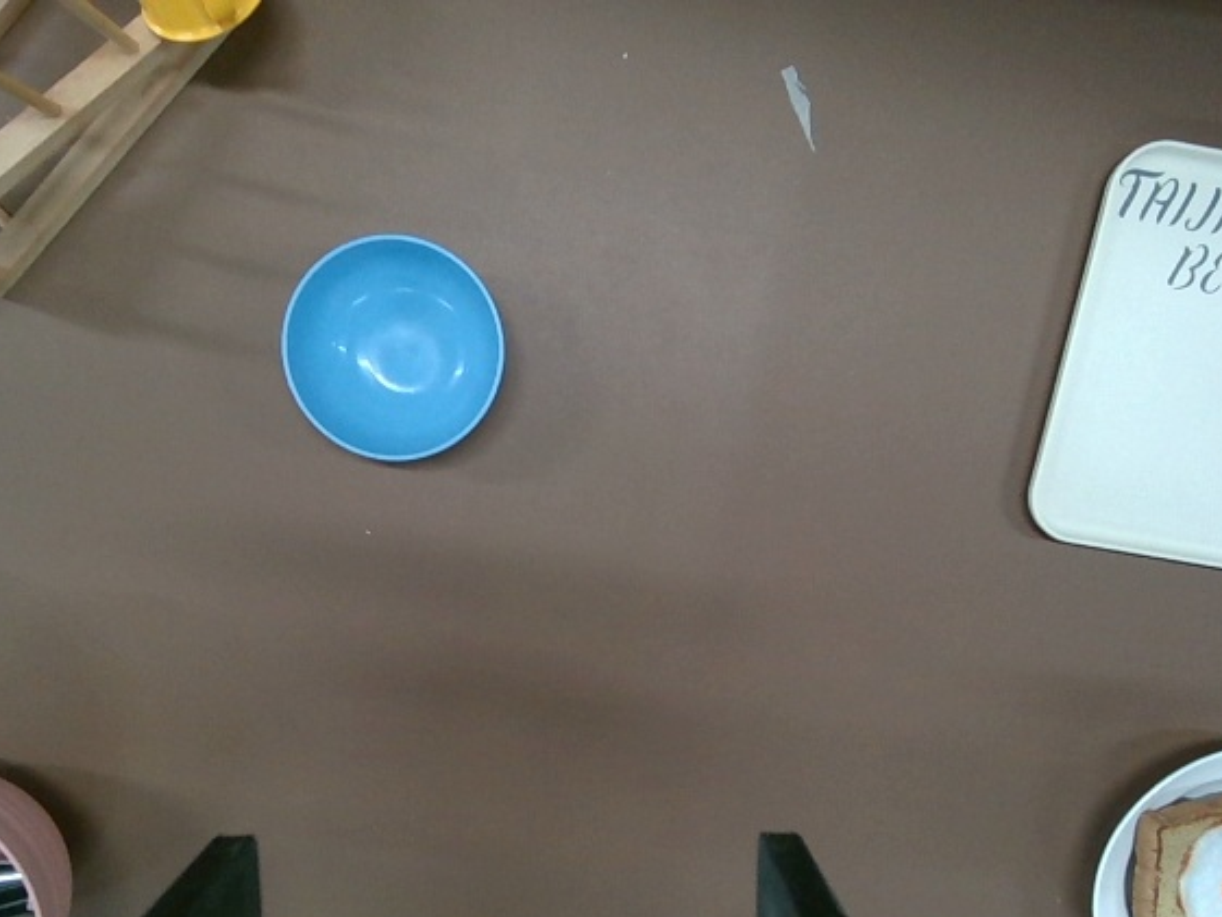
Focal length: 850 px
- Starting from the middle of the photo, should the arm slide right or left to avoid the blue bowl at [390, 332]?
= right
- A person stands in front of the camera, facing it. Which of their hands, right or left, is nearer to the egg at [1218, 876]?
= left
